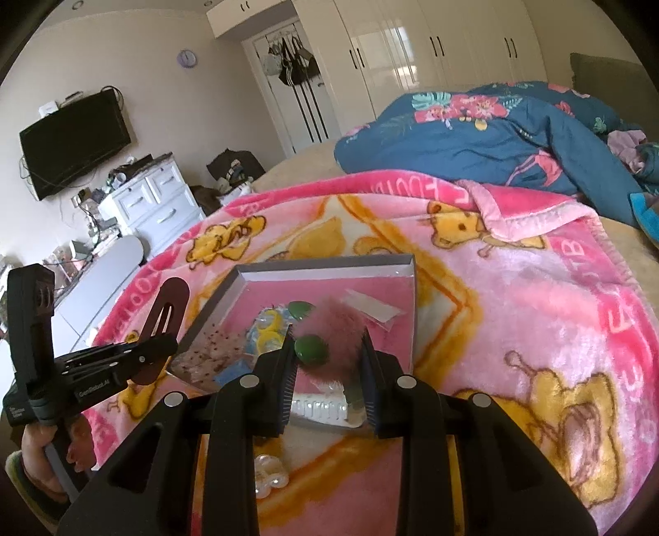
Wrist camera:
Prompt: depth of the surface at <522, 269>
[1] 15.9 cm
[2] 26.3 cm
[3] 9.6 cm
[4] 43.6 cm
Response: 2

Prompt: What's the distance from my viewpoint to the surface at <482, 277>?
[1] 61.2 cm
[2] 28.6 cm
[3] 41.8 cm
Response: 2

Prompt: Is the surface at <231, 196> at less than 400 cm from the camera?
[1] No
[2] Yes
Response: 2

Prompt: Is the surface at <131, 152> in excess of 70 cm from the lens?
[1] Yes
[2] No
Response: 1

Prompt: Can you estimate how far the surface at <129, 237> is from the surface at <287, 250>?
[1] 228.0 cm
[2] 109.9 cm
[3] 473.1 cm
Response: 2

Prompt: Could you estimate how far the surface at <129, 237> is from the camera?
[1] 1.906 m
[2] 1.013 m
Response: 2

